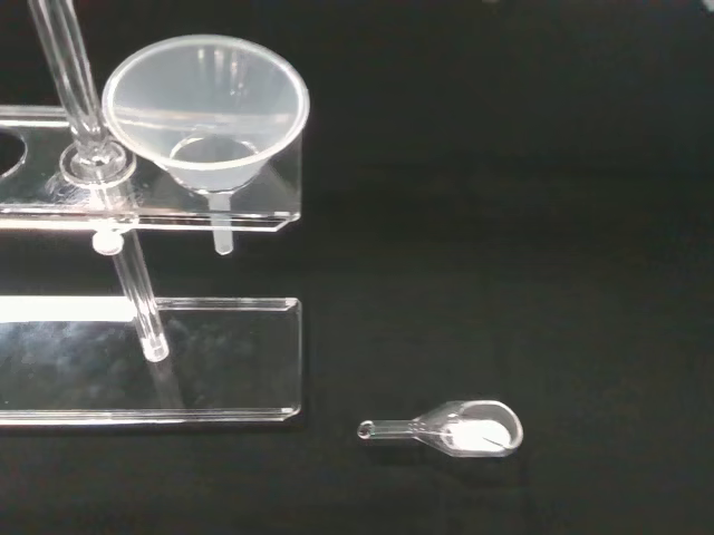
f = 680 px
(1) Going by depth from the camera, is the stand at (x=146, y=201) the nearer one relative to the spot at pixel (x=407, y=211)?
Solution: yes
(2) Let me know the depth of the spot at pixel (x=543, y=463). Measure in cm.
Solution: 45.1 centimetres
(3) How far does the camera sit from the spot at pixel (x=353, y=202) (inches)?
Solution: 23.2 inches
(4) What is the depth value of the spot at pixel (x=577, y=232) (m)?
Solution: 0.587 metres
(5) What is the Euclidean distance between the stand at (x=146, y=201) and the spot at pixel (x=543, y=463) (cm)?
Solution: 30.2 centimetres
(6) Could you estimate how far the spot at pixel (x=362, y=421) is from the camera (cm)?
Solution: 46.0 centimetres
